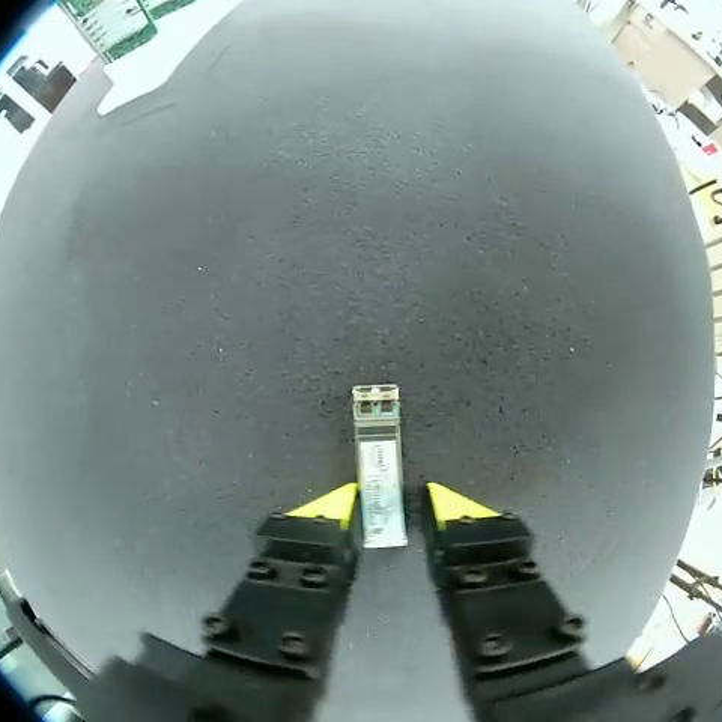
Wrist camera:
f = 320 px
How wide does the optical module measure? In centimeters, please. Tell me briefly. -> Best guess: 1.5 cm.
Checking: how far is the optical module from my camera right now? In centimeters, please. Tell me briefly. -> 9.9 cm from the camera.
